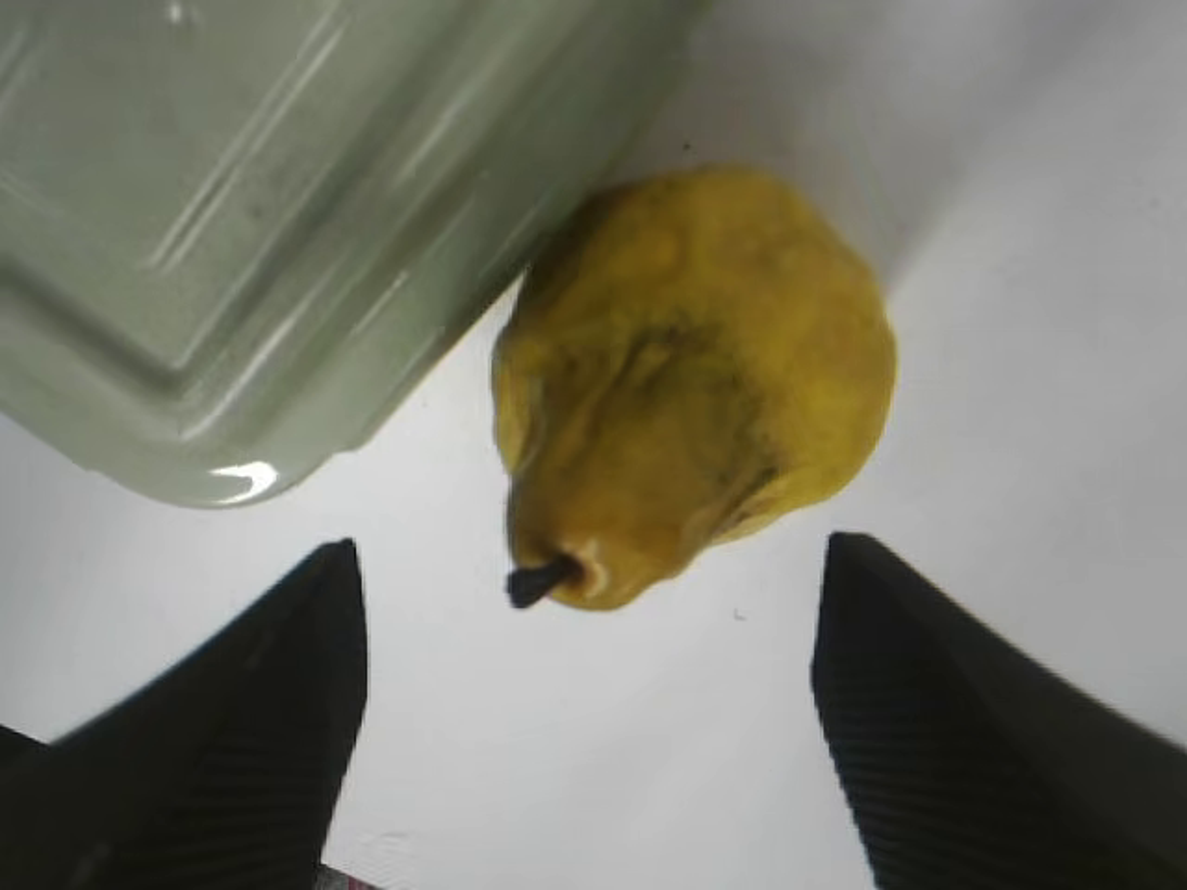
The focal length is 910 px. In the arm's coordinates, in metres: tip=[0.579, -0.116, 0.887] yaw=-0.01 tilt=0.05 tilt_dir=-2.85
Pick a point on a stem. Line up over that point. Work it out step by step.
Stem: pixel (538, 583)
Where the gripper would land: (590, 571)
Error right in the image ≈ -0.007 m
Error up in the image ≈ 0.001 m
Image right, in the arm's axes = (cos(yaw), sin(yaw)) = (cos(-0.01), sin(-0.01)) = (1.000, -0.010)
Image up, in the arm's axes = (-sin(yaw), cos(yaw)) = (0.010, 1.000)
Move = error right × image right + error up × image up = -0.007 × (1.000, -0.010) + 0.001 × (0.010, 1.000) = (-0.007, 0.001) m
Target = tip + move = (0.579, -0.116) + (-0.007, 0.001) = (0.572, -0.115) m
Length of the move = √((-0.007)² + 0.001²) = 0.007 m
Lined up to begin with (within 0.02 m)? 0.007 < 0.02, so yes
